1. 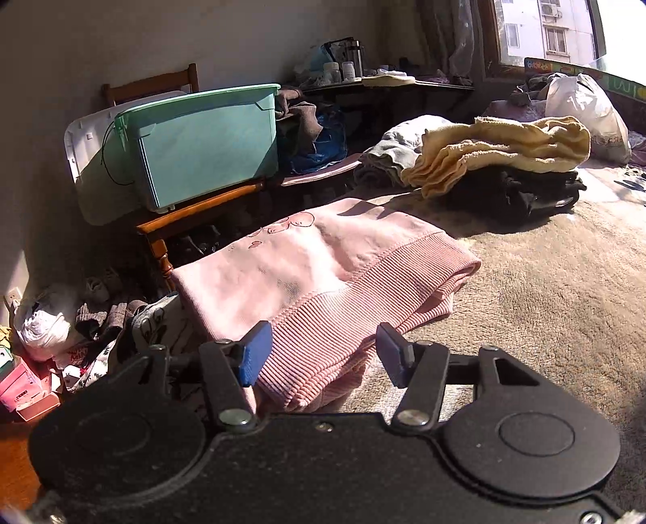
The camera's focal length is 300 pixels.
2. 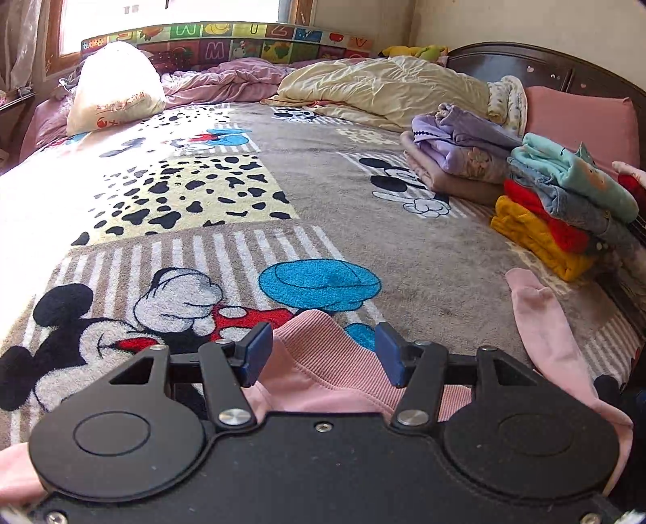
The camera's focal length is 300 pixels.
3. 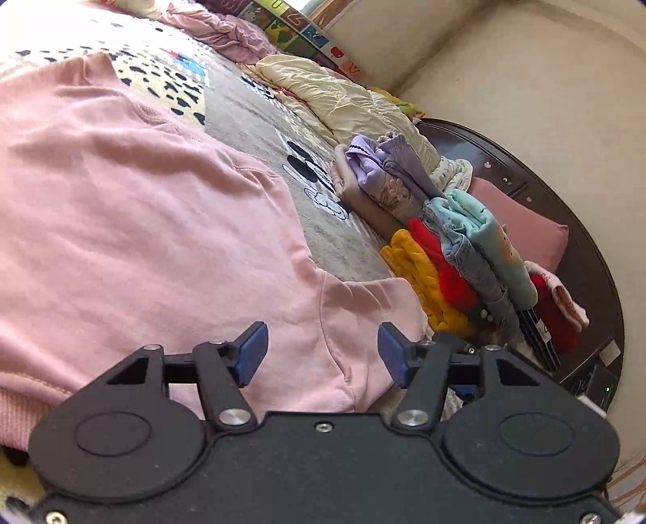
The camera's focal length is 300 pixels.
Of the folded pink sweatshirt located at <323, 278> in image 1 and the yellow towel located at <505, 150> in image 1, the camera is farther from the yellow towel.
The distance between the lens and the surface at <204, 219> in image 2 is 346 millimetres.
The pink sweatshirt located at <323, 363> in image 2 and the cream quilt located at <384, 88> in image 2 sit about 954 millimetres from each other.
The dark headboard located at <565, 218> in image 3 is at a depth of 947 millimetres.
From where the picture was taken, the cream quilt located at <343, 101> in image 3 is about 938 millimetres away.
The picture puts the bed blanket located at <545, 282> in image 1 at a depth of 193 millimetres.
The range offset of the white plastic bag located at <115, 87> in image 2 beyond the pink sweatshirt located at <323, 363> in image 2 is 515 millimetres.
